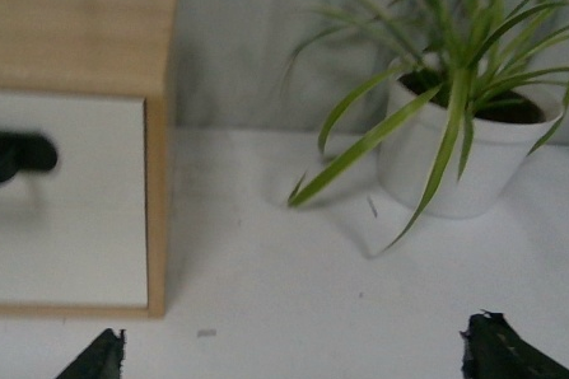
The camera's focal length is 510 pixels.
What left-right shift would put the TCP in line with the potted plant located at <458, 136> (centimeters)?
=> right: 20.4cm
If we only count the gripper's forward direction, how far is the potted plant located at <458, 136> from the fingertips (centimeters)?
=> 36.9cm
